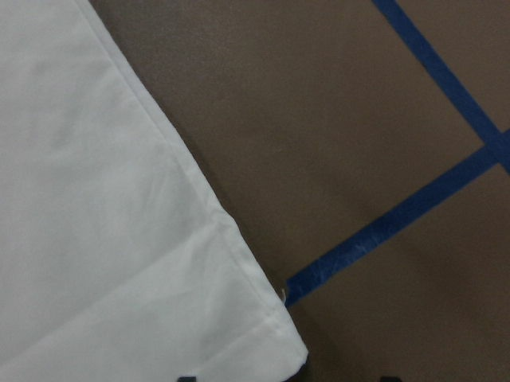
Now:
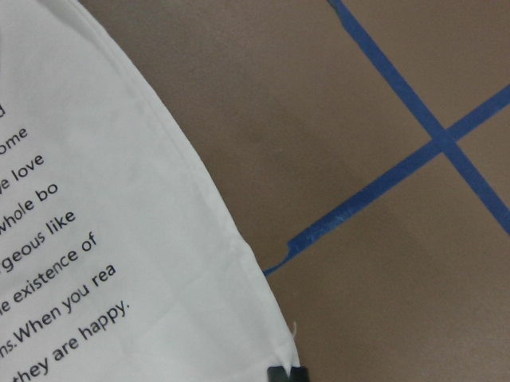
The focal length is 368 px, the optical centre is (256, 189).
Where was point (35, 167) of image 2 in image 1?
out of view
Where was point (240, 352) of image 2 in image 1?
out of view
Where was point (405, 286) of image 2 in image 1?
[452, 349]
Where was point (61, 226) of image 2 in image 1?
out of view
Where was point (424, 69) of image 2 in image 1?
[472, 55]
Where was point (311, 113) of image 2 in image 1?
[324, 103]
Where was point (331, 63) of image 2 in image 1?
[351, 40]
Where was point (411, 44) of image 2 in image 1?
[455, 22]
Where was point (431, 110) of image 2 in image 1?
[483, 107]
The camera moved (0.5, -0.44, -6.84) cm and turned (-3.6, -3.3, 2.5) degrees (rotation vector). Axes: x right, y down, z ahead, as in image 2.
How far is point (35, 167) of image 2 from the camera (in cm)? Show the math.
Same point in image 1: out of view, so can't triangulate
Depth ~ 22.6 cm
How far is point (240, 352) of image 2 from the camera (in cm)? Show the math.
Same point in image 1: out of view, so can't triangulate
Depth ~ 18.9 cm
